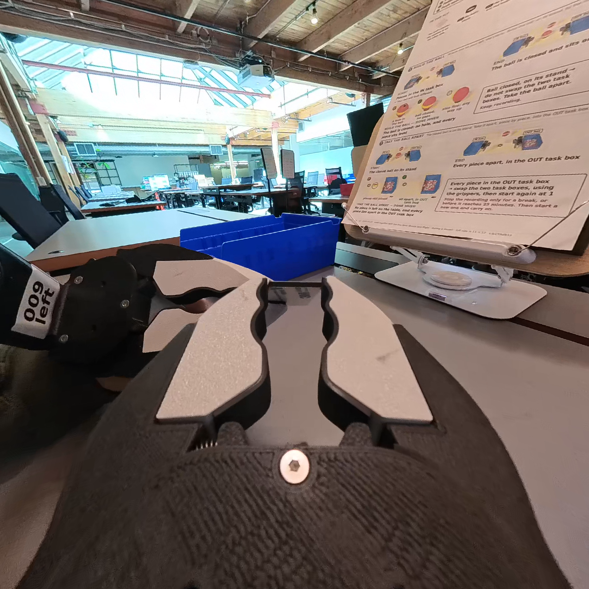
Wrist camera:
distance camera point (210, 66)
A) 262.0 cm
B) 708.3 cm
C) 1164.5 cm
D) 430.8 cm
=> D) 430.8 cm
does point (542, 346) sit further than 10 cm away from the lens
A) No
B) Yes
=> B) Yes
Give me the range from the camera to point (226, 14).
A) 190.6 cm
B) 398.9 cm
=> B) 398.9 cm
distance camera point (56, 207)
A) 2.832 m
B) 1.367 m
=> A) 2.832 m
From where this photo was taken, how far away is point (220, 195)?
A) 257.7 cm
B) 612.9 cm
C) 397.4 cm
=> C) 397.4 cm
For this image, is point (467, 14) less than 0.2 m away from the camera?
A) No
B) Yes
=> A) No
